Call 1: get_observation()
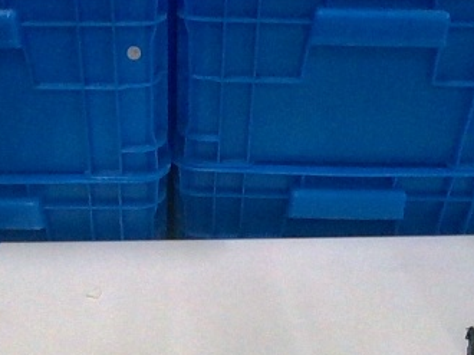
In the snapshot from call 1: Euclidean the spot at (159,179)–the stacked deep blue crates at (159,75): 9.2 cm.
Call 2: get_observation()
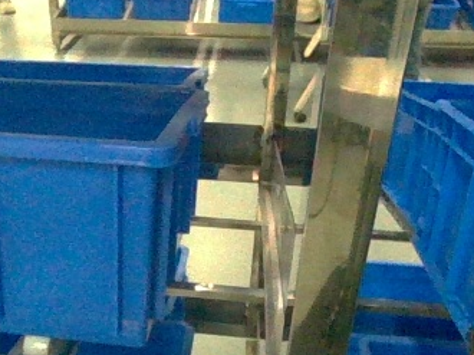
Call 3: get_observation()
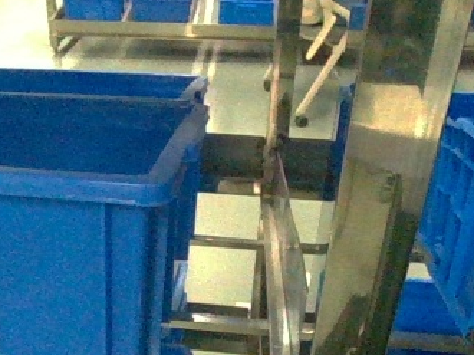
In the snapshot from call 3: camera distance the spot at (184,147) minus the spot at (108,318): 6.6 cm.
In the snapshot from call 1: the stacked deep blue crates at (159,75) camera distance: 46.4 cm.
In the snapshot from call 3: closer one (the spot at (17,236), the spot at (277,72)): The spot at (17,236).
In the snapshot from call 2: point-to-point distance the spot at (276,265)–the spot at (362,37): 44.5 cm.
